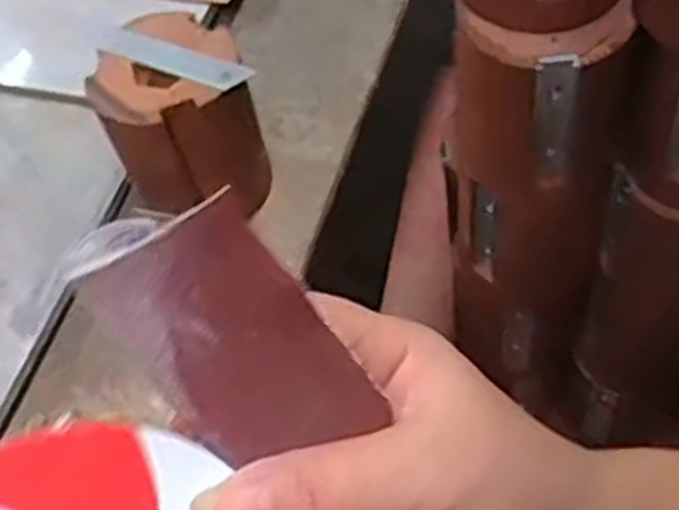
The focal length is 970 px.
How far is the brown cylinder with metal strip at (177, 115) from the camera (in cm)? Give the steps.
Endpoints: (175, 12), (175, 214)
Actual span: about 11.1 cm
Span in the image = 214 - 12 = 202 px
Depth = focal length * actual span / span in the image = 970 * 11.1 / 202 = 53.3 cm
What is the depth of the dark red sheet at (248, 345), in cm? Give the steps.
Endpoints: (128, 223), (300, 449)
Actual span: about 6.7 cm
Span in the image = sqrt((300 - 128)^2 + (449 - 223)^2) = 284 px
Depth = focal length * actual span / span in the image = 970 * 6.7 / 284 = 22.9 cm
